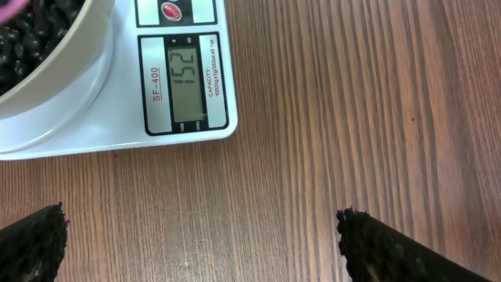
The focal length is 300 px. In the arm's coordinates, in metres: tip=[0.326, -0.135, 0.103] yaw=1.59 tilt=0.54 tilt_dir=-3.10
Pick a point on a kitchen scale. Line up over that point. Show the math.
Kitchen scale: at (151, 98)
Going straight down, the gripper lands at: (211, 178)
Offset right in the picture: about -0.040 m
Offset up in the picture: about 0.055 m
Picture right, in the arm's axes = (cos(yaw), sin(yaw)) = (cos(1.59), sin(1.59)) = (-0.019, 1.000)
Picture up, in the arm's axes = (-sin(yaw), cos(yaw)) = (-1.000, -0.019)
Move = offset right * picture right + offset up * picture up = -0.040 * (-0.019, 1.000) + 0.055 * (-1.000, -0.019) = (-0.054, -0.041) m
New position = tip + move = (0.326, -0.135) + (-0.054, -0.041) = (0.272, -0.176) m
Distance to move = sqrt((-0.054)^2 + (-0.041)^2) = 0.068 m
Already lined up (within 0.02 m)? 0.068 >= 0.02, so no
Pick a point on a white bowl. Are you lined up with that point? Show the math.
White bowl: at (73, 55)
Going straight down, the gripper lands at: (211, 178)
Offset right in the picture: about -0.058 m
Offset up in the picture: about 0.062 m
Picture right, in the arm's axes = (cos(yaw), sin(yaw)) = (cos(1.59), sin(1.59)) = (-0.019, 1.000)
Picture up, in the arm's axes = (-sin(yaw), cos(yaw)) = (-1.000, -0.019)
Move = offset right * picture right + offset up * picture up = -0.058 * (-0.019, 1.000) + 0.062 * (-1.000, -0.019) = (-0.061, -0.059) m
New position = tip + move = (0.326, -0.135) + (-0.061, -0.059) = (0.265, -0.194) m
Distance to move = sqrt((-0.061)^2 + (-0.059)^2) = 0.085 m
Lined up (within 0.02 m)? 0.085 >= 0.02, so no
